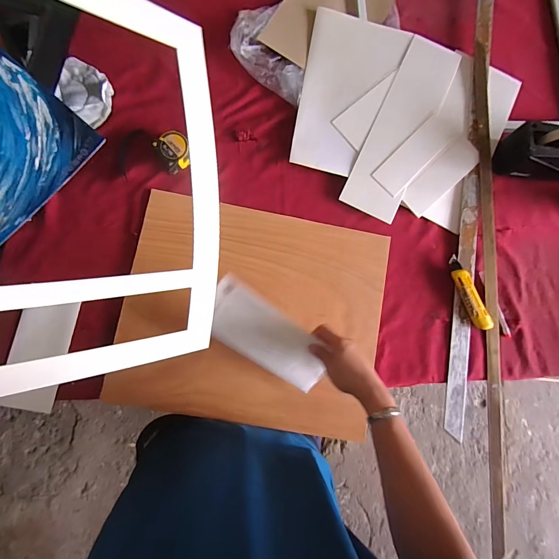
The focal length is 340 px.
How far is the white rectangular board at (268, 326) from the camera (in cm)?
58.0
